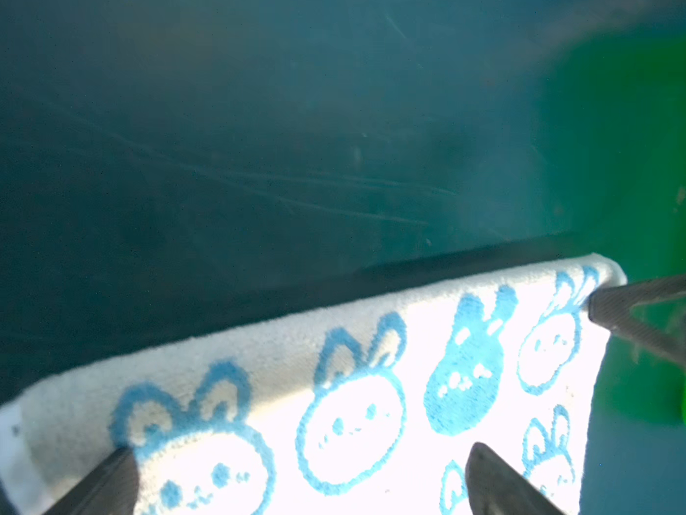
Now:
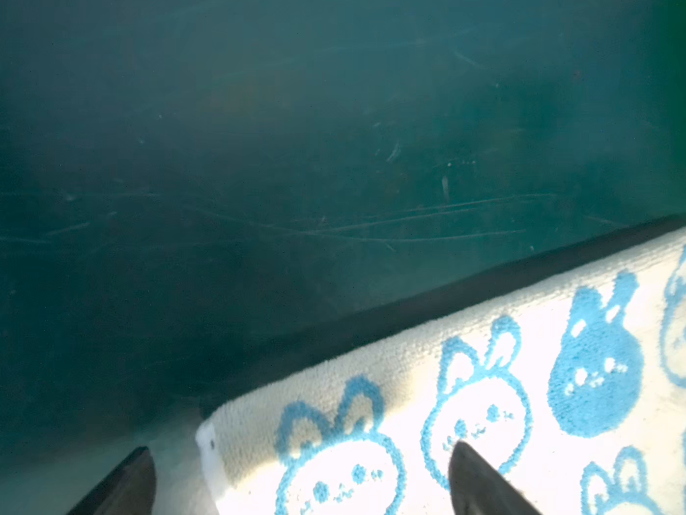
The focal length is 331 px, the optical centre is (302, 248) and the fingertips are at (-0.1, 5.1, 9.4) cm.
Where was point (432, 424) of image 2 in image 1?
[308, 421]
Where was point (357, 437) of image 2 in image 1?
[219, 427]
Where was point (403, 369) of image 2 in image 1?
[279, 356]
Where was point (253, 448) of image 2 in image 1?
[78, 432]
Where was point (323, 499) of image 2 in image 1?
[173, 504]
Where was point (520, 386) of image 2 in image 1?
[400, 387]
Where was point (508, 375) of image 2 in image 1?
[391, 375]
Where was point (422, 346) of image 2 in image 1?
[305, 333]
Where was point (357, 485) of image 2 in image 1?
[218, 489]
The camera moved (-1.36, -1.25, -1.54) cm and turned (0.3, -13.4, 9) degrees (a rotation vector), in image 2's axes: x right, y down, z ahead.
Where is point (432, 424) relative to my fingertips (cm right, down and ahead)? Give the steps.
In image 1: (308, 421)
Lens distortion: small, but non-square pixels can throw off triangulation
Estimated depth ≈ 12.3 cm
Right of the camera ≈ 4.9 cm
Down from the camera ≈ 6.1 cm
Offset = (right, down, depth) - fingertips = (4.9, 6.1, 12.3) - (-0.1, 5.1, 9.4) = (5.0, 1.0, 2.9) cm
If I closed now, would that point be between the fingertips? no
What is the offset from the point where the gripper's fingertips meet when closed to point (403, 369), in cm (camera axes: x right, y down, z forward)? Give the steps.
In image 1: (279, 356)
Lens distortion: small
Without the rotation = (279, 356) rotated by (-0.3, 13.4, -9) degrees = (374, 356)
Disparity in x = 374 - 403 = -29 px
Pixels from centre = 374 - 302 = 72 px
Depth = (focal length * move right - pixels from centre * move ahead) / disparity = (331 * (-1.36) - 72 * (-1.54)) / (-29) = (-450.16 - (-110.88)) / (-29) = -339.28 / (-29) = 11.7 cm
Right of the camera ≈ 3.6 cm
Down from the camera ≈ 4.0 cm
Offset = (right, down, depth) - fingertips = (3.6, 4.0, 11.7) - (-0.1, 5.1, 9.4) = (3.7, -1.1, 2.3) cm
If I closed now, would that point be between the fingertips? no
